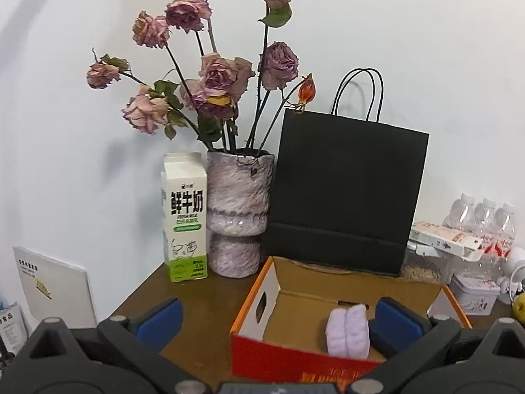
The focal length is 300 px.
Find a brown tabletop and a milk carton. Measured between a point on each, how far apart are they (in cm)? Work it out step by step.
Brown tabletop: pixel (200, 304), depth ~ 49.0 cm
Milk carton: pixel (183, 214), depth ~ 51.0 cm
Gap across the image ~ 15.6 cm
Depth gap = 51.0 - 49.0 = 2.0 cm
Total distance = sqrt(gap across the image**2 + depth gap**2) = sqrt(15.6**2 + 2.0**2) = 15.7 cm
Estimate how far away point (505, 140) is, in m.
0.528
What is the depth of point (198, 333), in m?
0.419
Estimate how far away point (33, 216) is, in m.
0.767
